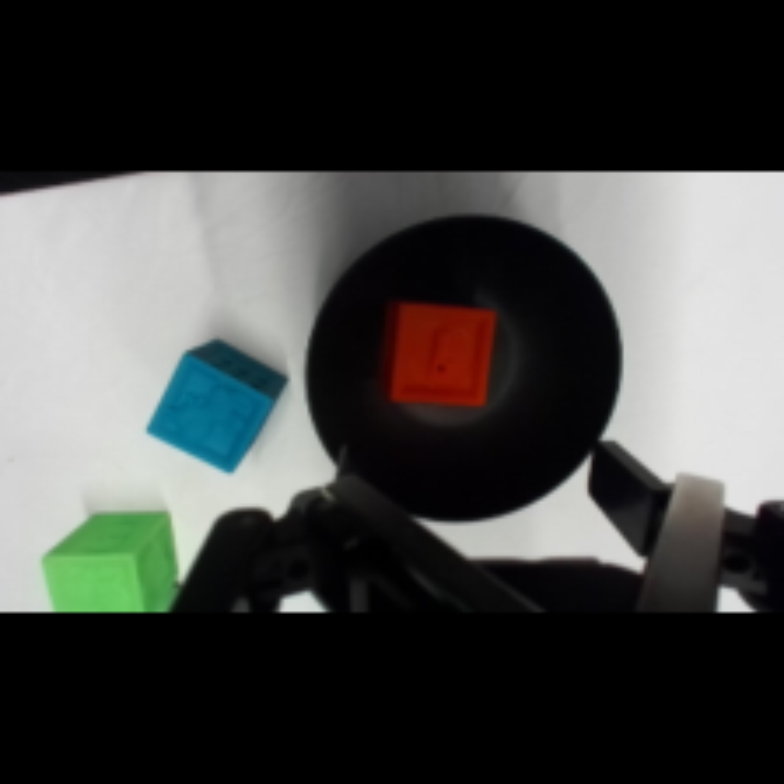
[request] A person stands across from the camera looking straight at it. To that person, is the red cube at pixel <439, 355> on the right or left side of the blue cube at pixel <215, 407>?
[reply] Left
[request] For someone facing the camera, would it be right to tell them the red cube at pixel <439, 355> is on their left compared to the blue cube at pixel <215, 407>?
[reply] Yes
